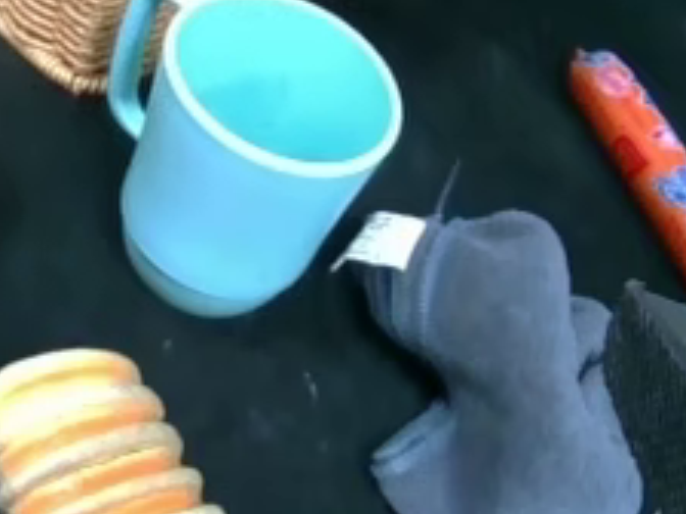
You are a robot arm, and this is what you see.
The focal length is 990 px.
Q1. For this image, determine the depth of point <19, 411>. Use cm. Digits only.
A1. 28.2

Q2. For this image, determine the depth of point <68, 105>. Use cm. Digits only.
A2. 40.6

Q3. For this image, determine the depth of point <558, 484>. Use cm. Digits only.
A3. 34.7

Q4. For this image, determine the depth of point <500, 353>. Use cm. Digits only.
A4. 35.3

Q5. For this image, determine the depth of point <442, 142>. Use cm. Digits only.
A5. 48.4

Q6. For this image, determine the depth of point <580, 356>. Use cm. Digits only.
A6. 38.4

